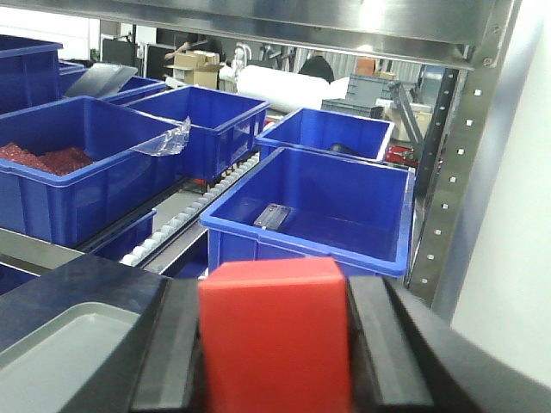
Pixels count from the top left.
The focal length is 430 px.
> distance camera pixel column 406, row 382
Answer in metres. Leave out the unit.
0.07
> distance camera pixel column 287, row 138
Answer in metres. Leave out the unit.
1.39
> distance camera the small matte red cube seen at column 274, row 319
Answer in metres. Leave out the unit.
0.09
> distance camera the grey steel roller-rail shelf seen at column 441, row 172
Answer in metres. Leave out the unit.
0.74
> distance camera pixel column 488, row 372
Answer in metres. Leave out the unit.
0.07
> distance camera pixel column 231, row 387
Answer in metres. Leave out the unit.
0.09
